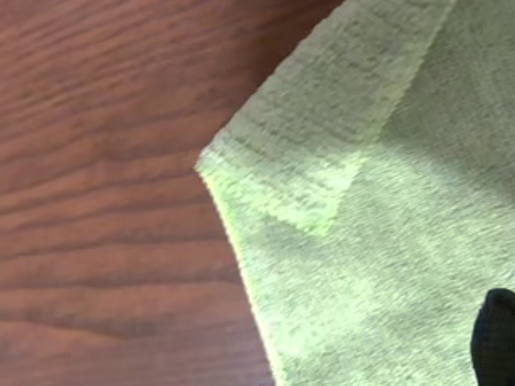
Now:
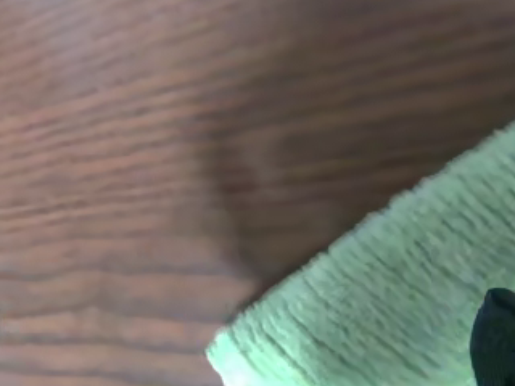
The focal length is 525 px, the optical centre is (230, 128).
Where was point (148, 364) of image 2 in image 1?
[151, 191]
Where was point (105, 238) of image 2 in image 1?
[104, 106]
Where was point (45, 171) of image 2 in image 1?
[47, 65]
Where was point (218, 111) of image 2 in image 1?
out of view
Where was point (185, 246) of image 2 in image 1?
[169, 98]
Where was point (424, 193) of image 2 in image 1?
[336, 17]
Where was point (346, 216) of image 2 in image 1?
[286, 49]
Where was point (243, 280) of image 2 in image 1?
[216, 112]
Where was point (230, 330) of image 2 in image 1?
[210, 145]
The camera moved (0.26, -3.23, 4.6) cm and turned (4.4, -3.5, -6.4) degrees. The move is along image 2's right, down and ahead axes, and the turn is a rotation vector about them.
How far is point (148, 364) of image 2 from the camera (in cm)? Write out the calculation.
Same point in image 1: (151, 191)
Lens distortion: small
Without the rotation = (151, 191) rotated by (-4.4, 3.5, 6.4) degrees = (174, 224)
Parallax in y = 224 − 364 = -140 px
Pixels from centre = 224 − 128 = 96 px
Depth = (focal length × move down − pixels from centre × move ahead) / parallax = (525 × (-3.23) − 96 × 4.6) / (-140) = (-1695.75 − 441.6) / (-140) = -2137.35 / (-140) = 15.3 cm
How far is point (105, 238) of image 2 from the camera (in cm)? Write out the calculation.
Same point in image 1: (104, 106)
Lens distortion: small
Without the rotation = (104, 106) rotated by (-4.4, 3.5, 6.4) degrees = (138, 134)
Parallax in y = 134 − 238 = -104 px
Pixels from centre = 134 − 128 = 6 px
Depth = (focal length × move down − pixels from centre × move ahead) / parallax = (525 × (-3.23) − 6 × 4.6) / (-104) = (-1695.75 − 27.6) / (-104) = -1723.35 / (-104) = 16.6 cm
